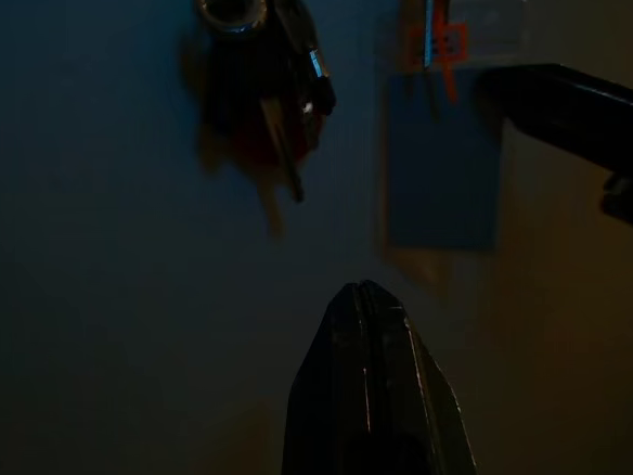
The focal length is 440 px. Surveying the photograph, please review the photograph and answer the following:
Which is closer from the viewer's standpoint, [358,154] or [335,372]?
[335,372]

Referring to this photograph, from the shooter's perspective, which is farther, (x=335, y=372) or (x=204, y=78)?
(x=204, y=78)

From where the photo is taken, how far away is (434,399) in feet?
0.234

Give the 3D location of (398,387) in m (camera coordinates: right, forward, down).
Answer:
(0.014, 0.073, 0.025)

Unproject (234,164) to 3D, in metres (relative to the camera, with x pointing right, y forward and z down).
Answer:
(-0.031, 0.168, -0.028)

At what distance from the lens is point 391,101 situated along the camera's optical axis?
18.9 centimetres

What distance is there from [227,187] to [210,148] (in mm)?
16

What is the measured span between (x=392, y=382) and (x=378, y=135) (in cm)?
13.7

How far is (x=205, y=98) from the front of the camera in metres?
0.157

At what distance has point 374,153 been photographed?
0.630ft

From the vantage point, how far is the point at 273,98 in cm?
15.3

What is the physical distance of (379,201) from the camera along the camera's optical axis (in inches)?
7.81

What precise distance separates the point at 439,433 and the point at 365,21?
0.163 m

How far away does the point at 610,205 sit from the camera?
0.174 meters

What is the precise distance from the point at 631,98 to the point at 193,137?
15.8 centimetres

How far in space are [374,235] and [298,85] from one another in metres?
0.078

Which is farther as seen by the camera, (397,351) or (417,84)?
(417,84)

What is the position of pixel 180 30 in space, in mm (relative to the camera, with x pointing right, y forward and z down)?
(-47, 151, -71)

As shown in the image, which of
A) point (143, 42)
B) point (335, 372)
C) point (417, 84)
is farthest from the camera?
point (417, 84)

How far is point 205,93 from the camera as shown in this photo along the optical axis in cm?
15.8

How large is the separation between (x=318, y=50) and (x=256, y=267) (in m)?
0.087

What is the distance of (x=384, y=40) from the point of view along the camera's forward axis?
0.182 metres

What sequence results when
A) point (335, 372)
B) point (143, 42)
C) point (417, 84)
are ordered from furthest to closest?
point (417, 84), point (143, 42), point (335, 372)
